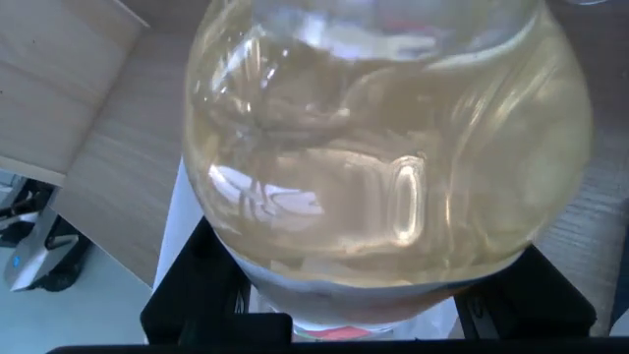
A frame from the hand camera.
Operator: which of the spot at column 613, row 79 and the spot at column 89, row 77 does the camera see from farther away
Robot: spot at column 89, row 77
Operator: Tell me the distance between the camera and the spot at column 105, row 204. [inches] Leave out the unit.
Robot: 17.2
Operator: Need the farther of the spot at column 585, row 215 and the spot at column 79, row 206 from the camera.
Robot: spot at column 79, row 206
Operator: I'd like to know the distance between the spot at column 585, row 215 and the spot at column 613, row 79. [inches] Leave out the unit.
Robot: 4.1
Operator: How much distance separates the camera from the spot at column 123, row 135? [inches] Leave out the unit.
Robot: 18.8
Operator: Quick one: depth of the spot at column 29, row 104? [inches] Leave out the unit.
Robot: 18.2
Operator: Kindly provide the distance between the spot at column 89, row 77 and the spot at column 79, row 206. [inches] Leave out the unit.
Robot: 8.1
